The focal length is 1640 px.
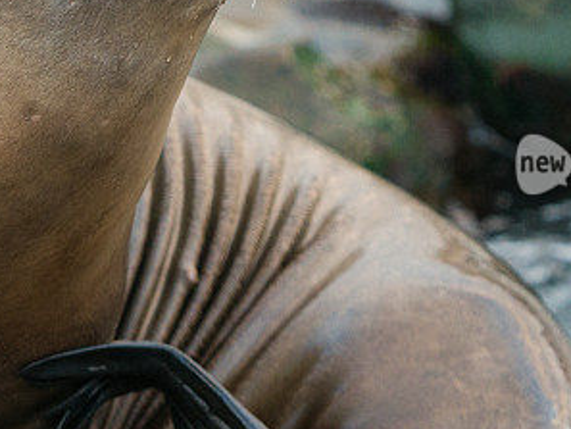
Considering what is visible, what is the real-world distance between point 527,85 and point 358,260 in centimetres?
363

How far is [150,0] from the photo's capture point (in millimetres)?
2859

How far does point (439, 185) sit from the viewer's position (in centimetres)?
709

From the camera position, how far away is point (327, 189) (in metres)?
4.03

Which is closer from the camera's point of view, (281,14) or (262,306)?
(262,306)

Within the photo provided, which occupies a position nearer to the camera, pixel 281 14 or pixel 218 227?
pixel 218 227

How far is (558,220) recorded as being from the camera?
7259mm

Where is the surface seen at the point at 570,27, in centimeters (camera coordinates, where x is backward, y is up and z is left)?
(-734, 83, -126)

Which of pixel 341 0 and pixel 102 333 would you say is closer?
pixel 102 333

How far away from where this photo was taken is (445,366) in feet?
12.3

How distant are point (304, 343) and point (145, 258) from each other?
16.7 inches

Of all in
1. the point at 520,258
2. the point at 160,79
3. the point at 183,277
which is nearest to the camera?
the point at 160,79

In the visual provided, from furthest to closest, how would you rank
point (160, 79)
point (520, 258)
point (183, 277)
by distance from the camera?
point (520, 258), point (183, 277), point (160, 79)

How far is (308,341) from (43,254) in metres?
0.95

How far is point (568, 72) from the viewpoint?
7270 mm

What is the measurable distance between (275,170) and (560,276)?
10.3 feet

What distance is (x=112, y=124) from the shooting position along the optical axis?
292 cm

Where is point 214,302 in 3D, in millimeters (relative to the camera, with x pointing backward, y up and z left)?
(-3842, -207, 167)

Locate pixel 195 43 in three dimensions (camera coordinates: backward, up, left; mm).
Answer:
(-3001, 315, 166)

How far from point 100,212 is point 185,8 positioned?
0.43 metres

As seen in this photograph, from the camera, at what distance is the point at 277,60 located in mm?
6314

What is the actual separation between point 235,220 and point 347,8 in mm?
4323

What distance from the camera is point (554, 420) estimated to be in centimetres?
372
